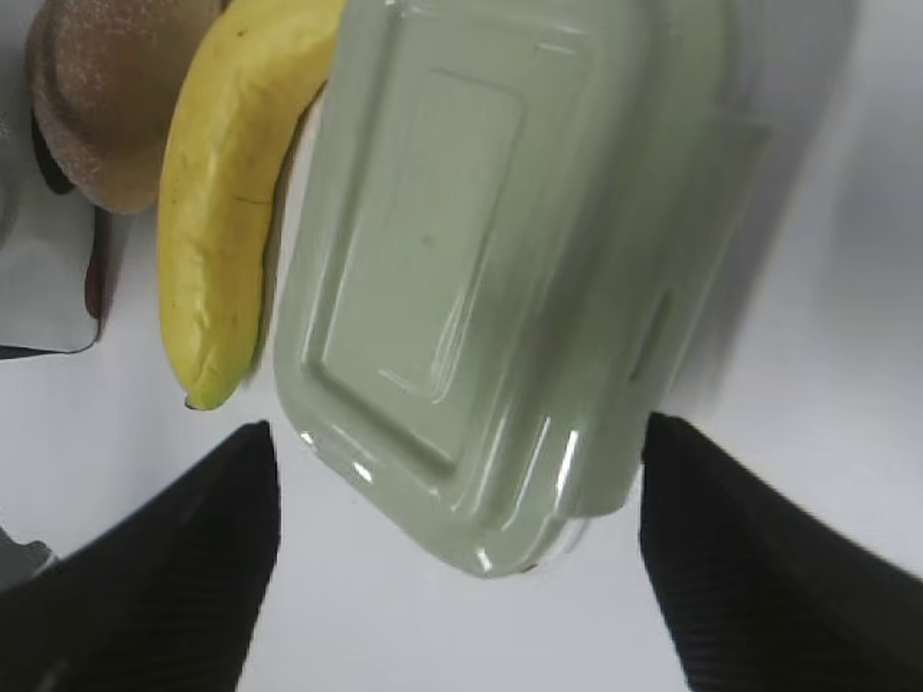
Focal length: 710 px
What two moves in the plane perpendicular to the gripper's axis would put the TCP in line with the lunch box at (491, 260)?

It's 8 millimetres to the right and 23 millimetres up in the gripper's frame.

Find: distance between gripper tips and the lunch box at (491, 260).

Close to 47 millimetres.

